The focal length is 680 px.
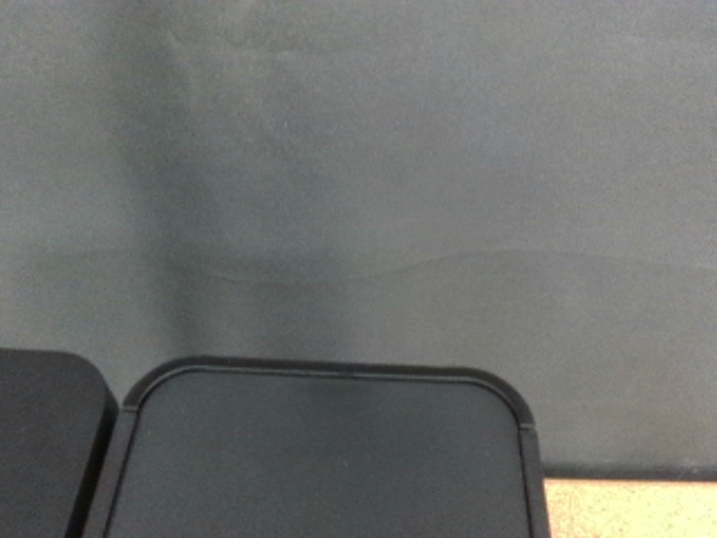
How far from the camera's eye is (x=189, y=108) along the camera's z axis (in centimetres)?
30.3

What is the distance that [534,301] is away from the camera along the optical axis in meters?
0.408

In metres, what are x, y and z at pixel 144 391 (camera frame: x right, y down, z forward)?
(-0.065, 0.036, 0.200)

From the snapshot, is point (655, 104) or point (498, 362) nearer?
point (655, 104)

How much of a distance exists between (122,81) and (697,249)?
1.001 ft

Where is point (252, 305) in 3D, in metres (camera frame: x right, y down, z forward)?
(-0.066, 0.021, 0.385)

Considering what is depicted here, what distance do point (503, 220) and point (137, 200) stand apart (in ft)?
0.617

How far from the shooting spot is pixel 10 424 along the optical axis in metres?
0.191

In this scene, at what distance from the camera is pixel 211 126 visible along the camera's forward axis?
12.07 inches

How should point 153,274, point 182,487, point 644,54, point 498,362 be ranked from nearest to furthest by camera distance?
point 182,487, point 644,54, point 153,274, point 498,362

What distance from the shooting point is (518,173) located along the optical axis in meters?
0.345

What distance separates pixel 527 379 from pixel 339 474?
11.49 inches

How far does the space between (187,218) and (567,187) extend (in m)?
0.195

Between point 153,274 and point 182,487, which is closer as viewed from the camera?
point 182,487

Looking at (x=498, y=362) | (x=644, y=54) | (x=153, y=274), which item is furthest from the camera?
(x=498, y=362)

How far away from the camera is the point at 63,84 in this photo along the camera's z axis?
30.3cm

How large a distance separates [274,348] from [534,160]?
18.5 cm

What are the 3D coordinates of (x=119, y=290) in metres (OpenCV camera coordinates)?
(-0.140, 0.012, 0.388)

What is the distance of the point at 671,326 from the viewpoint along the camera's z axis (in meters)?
0.417

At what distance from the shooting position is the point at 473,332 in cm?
42.0

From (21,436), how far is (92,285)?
209mm

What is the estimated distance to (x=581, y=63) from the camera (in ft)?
1.008

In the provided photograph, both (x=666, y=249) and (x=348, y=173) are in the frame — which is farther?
(x=666, y=249)
